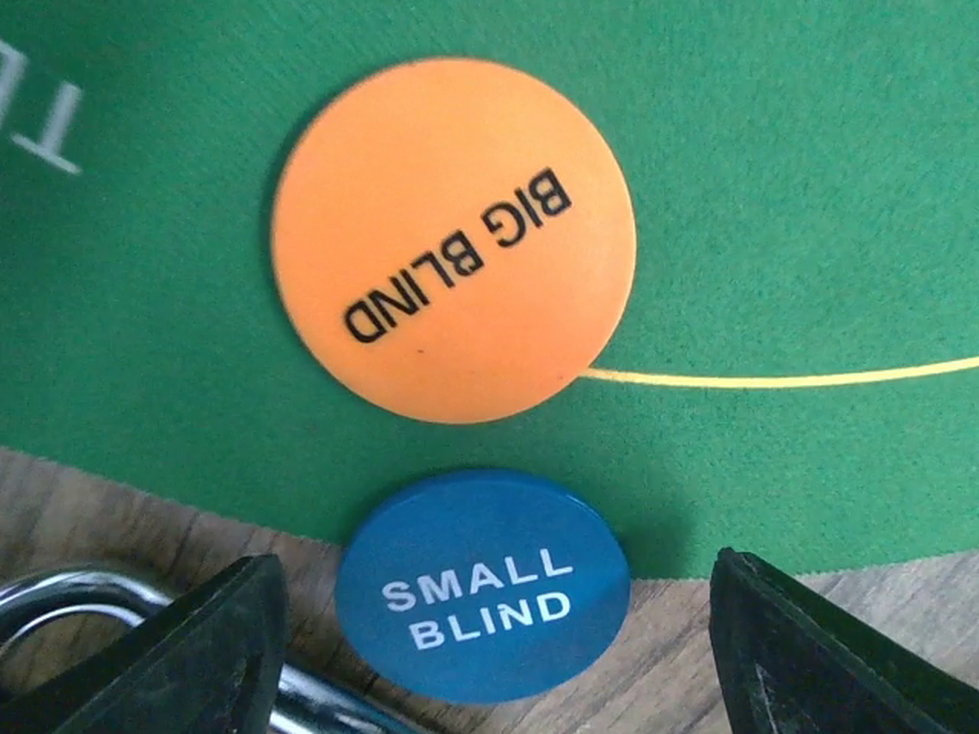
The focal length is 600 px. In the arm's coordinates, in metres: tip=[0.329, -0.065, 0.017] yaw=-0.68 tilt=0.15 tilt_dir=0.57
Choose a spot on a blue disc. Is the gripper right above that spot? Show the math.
Blue disc: at (484, 580)
Where the gripper would land: (498, 581)
Offset right in the image ~ -0.003 m
Offset up in the image ~ 0.000 m
Image right, in the arm's axes = (cos(yaw), sin(yaw)) = (cos(-0.68), sin(-0.68)) = (0.778, -0.629)
Image up, in the arm's axes = (-sin(yaw), cos(yaw)) = (0.629, 0.778)
Move = offset right * image right + offset up * image up = -0.003 * (0.778, -0.629) + 0.000 * (0.629, 0.778) = (-0.002, 0.002) m
Target = tip + move = (0.329, -0.065) + (-0.002, 0.002) = (0.327, -0.063) m
Length of the move = sqrt((-0.002)**2 + 0.002**2) = 0.003 m
Lined up (within 0.02 m)? 0.003 < 0.02, so yes
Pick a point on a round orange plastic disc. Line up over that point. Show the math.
Round orange plastic disc: at (453, 228)
Where the gripper would land: (498, 581)
Offset right in the image ~ -0.005 m
Offset up in the image ~ 0.056 m
Image right, in the arm's axes = (cos(yaw), sin(yaw)) = (cos(-0.68), sin(-0.68)) = (0.778, -0.629)
Image up, in the arm's axes = (-sin(yaw), cos(yaw)) = (0.629, 0.778)
Move = offset right * image right + offset up * image up = -0.005 * (0.778, -0.629) + 0.056 * (0.629, 0.778) = (0.031, 0.047) m
Target = tip + move = (0.329, -0.065) + (0.031, 0.047) = (0.360, -0.018) m
Length of the move = sqrt(0.031**2 + 0.047**2) = 0.056 m
Lined up already (within 0.02 m)? 0.056 >= 0.02, so no
